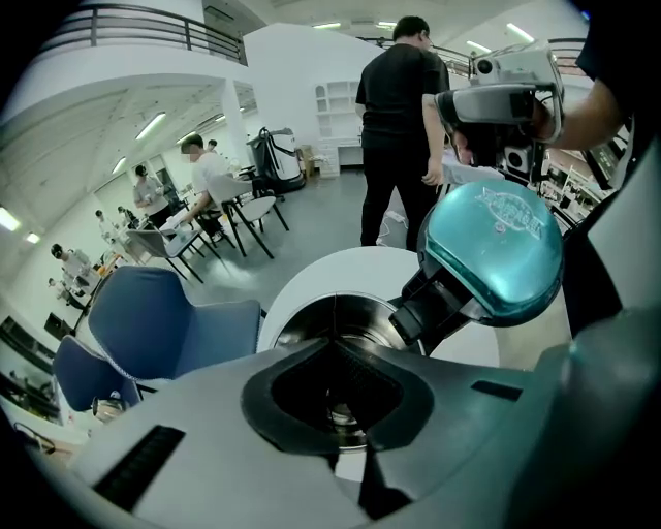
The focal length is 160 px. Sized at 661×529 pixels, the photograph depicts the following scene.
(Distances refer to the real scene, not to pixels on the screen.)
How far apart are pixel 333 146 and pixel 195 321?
366.1 cm

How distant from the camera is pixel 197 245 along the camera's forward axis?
6.546ft

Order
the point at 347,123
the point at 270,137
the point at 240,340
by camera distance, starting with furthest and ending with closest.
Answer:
1. the point at 347,123
2. the point at 270,137
3. the point at 240,340

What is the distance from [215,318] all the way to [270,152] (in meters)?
2.753

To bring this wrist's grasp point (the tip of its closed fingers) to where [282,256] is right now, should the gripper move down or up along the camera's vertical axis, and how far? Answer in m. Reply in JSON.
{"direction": "up", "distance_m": 0.110}

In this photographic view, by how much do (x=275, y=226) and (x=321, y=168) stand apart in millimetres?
2066

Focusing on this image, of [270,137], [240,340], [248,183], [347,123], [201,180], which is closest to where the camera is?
[240,340]

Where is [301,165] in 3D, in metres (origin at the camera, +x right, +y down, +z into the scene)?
(-0.647, -2.060, 3.001)

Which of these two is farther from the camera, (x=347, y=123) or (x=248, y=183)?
(x=347, y=123)

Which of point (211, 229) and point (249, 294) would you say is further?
point (211, 229)

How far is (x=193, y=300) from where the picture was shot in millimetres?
1306

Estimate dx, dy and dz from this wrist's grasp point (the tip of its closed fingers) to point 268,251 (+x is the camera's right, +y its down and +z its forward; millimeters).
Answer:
(-647, -160, 1399)

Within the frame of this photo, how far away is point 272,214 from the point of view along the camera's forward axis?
2.302 metres

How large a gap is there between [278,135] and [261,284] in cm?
257.5

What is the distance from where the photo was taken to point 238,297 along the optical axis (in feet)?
4.252

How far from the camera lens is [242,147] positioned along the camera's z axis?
2780mm

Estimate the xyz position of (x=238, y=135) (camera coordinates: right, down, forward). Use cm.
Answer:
(-207.1, -281.0, 259.7)

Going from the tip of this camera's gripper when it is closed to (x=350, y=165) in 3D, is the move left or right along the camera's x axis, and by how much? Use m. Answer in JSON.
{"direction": "right", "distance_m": 0.467}

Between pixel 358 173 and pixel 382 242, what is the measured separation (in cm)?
251.9

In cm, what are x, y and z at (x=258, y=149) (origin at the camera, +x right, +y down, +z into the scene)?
(-125.1, -194.8, 220.7)

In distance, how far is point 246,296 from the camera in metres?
1.301

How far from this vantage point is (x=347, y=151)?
318.5 centimetres

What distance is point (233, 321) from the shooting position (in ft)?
2.064

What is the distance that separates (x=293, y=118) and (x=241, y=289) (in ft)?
12.210

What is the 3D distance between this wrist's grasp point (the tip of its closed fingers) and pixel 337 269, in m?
0.318

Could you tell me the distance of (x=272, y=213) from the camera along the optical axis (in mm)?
2329

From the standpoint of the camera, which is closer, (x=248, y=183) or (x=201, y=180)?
(x=201, y=180)
